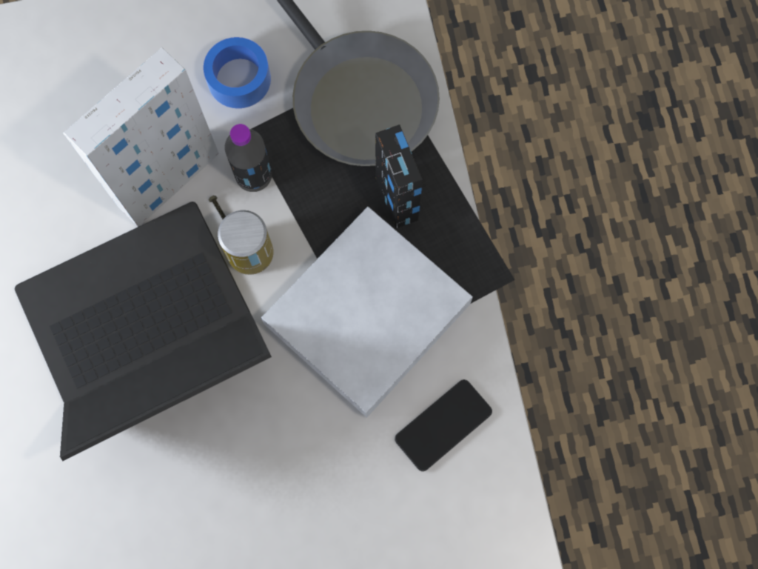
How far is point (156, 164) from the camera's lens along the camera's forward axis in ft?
5.137

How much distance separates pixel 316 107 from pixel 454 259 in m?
0.347

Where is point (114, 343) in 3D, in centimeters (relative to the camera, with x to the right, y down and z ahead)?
(-41.3, 9.2, 161.9)

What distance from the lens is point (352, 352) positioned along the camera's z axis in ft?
5.166

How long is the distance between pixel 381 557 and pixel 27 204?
0.802 m

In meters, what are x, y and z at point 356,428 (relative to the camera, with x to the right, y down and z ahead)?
(-0.035, 0.222, 1.598)

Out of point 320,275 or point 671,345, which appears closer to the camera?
point 320,275

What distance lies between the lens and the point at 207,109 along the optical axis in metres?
1.735

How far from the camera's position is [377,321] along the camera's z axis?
5.205 ft

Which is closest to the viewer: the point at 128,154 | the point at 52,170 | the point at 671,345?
the point at 128,154

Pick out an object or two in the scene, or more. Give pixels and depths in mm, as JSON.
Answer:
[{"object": "pan", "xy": [361, 91], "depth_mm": 1737}]

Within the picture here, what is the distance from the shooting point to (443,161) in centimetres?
170.9

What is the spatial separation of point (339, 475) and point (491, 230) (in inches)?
44.02

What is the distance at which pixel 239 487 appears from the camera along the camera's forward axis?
5.167 ft

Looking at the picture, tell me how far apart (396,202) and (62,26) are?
68.4cm

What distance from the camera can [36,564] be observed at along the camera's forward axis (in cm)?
154.6

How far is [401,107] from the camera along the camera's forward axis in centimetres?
173.0

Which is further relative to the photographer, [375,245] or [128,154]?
[375,245]
